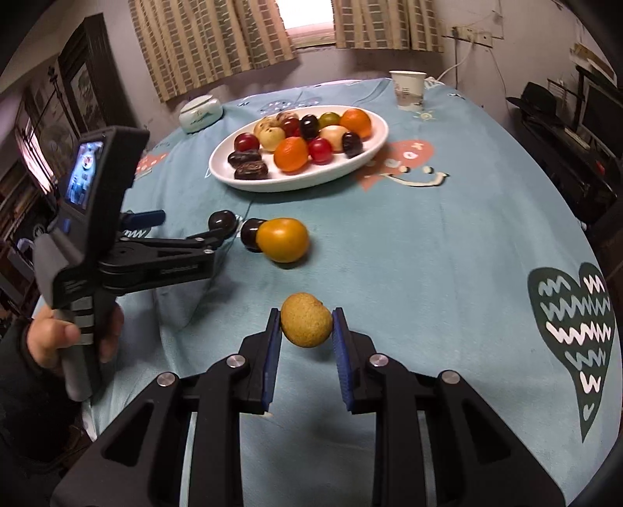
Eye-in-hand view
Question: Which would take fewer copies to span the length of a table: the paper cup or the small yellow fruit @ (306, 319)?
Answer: the paper cup

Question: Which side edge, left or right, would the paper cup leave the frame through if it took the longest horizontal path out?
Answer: left

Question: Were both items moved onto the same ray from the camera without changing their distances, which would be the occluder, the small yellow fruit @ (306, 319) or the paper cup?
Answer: the small yellow fruit

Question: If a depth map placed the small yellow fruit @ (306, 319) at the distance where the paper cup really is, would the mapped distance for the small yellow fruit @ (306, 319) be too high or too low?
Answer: too high

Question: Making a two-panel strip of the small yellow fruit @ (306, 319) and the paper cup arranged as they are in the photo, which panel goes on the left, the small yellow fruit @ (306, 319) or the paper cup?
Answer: the small yellow fruit

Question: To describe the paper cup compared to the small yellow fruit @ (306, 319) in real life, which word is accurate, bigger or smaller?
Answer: bigger

